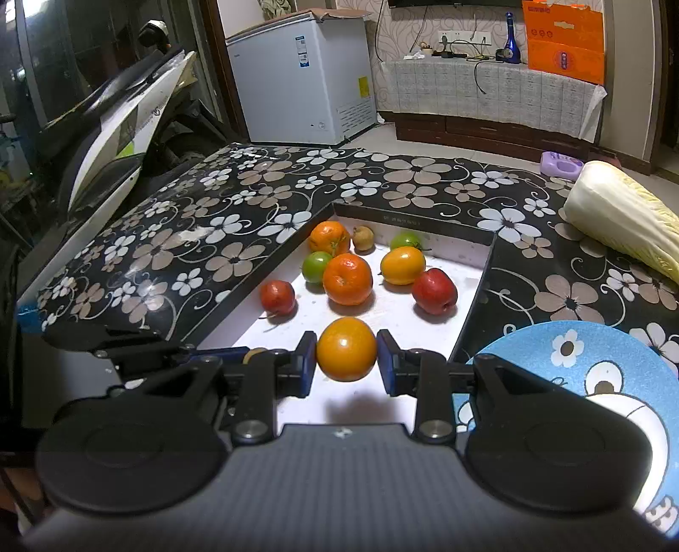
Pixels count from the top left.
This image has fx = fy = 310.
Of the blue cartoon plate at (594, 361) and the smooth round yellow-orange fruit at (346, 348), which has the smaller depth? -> the smooth round yellow-orange fruit
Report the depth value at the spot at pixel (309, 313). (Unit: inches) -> roughly 10.6 inches
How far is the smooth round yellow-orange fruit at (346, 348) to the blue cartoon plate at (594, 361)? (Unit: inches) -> roughly 7.3 inches
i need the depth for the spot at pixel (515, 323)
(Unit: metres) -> roughly 0.227 metres
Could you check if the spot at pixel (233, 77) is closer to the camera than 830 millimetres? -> no
